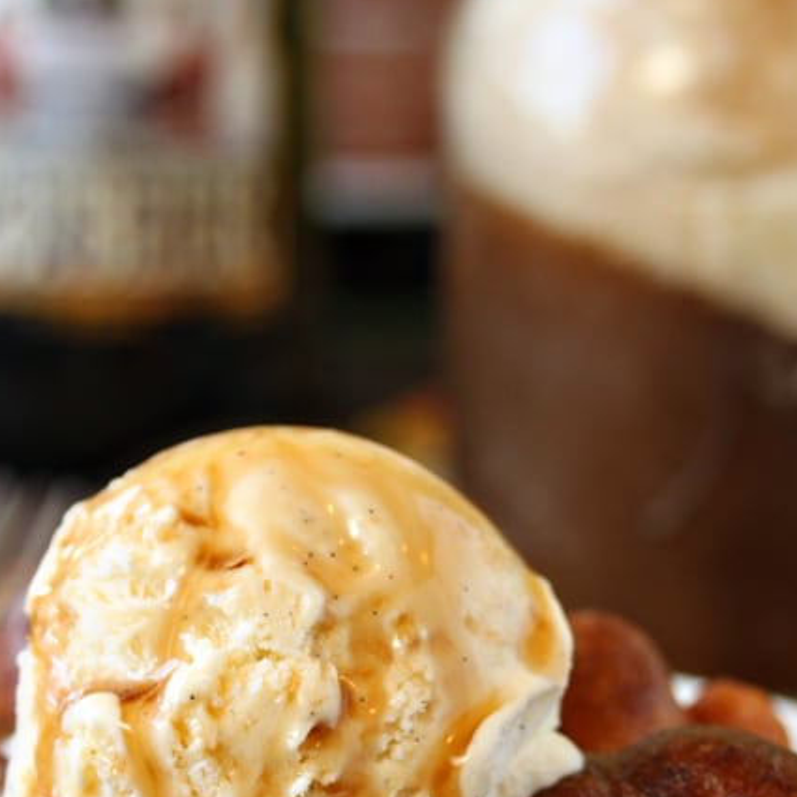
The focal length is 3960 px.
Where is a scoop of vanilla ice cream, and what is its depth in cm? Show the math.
Pixel: (276, 657)
Endpoints: (17, 707), (557, 606)
Size in pixels = √((557 − 17)² + (707 − 606)²) = 549 px
Actual size ≈ 5.5 cm
Depth = focal length × actual size ÷ size in pixels = 3960 × 5.5 ÷ 549 = 39.7 cm
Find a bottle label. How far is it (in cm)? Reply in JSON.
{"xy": [104, 74], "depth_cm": 61.6}
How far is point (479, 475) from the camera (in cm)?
56.9
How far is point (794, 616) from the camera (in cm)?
54.3
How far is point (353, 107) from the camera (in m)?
0.724
